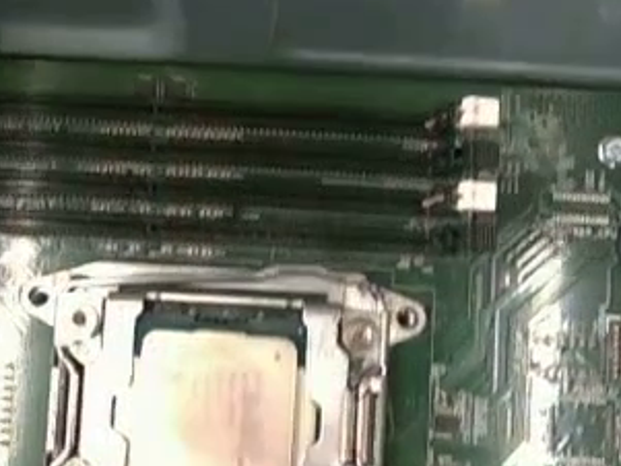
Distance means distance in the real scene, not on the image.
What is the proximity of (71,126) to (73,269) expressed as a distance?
3.7 centimetres

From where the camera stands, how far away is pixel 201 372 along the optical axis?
19.7cm

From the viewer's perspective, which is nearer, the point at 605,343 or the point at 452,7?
the point at 452,7

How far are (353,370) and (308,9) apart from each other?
0.086m

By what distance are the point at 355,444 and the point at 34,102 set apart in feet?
0.390

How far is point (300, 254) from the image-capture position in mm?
210

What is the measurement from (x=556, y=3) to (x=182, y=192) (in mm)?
96

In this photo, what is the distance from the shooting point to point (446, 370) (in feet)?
0.690

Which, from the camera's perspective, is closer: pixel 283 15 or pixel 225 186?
pixel 283 15

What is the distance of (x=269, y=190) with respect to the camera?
0.692ft

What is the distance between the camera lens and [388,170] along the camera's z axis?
0.213m

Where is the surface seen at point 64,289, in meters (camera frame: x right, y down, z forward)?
(-0.062, 0.014, 0.201)

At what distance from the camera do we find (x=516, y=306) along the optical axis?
0.214 m

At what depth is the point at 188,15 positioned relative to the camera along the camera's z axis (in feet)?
0.625

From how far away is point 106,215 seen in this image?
0.676 feet

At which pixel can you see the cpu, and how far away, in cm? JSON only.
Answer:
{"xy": [211, 429], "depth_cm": 19.5}

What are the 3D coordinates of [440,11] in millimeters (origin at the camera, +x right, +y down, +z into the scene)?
(28, -48, 186)

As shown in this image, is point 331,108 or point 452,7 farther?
point 331,108
